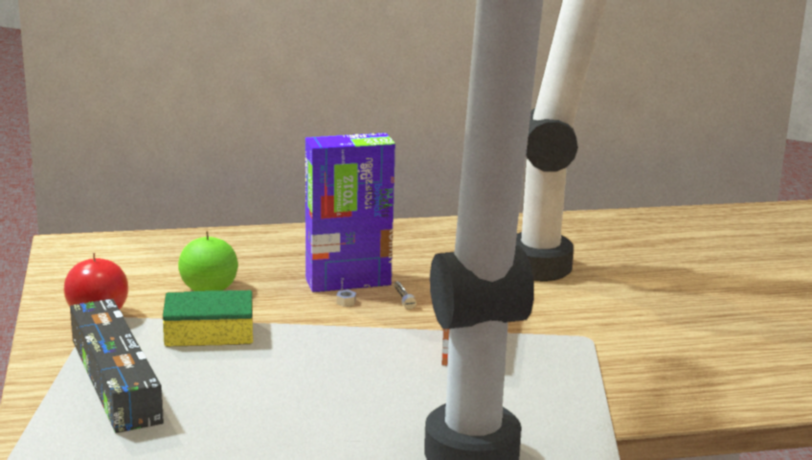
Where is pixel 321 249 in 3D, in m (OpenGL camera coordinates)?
(-0.092, -0.021, -1.372)

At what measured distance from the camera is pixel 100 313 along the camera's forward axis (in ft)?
4.037

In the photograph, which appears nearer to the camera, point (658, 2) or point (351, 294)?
point (351, 294)

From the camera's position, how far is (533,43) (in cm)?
91.4

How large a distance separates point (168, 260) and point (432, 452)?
1.706ft

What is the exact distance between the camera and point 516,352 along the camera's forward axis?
126.7cm

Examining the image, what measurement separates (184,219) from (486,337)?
31.26 inches

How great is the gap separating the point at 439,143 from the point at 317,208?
42.8cm

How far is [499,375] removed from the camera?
3.408ft

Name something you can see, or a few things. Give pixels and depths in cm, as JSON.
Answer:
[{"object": "box", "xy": [349, 211], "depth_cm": 136.4}, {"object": "bolt", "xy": [406, 297], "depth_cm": 135.1}]

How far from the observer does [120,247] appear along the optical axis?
1489 millimetres

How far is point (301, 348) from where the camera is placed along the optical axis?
4.139ft

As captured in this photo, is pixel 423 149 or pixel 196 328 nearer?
pixel 196 328

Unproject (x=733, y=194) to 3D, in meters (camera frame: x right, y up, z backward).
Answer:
(0.480, 0.053, -1.864)

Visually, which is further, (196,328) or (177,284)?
(177,284)

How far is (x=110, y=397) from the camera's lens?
1.099 m

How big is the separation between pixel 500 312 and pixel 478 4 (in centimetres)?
24.8

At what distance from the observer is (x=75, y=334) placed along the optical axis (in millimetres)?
1238
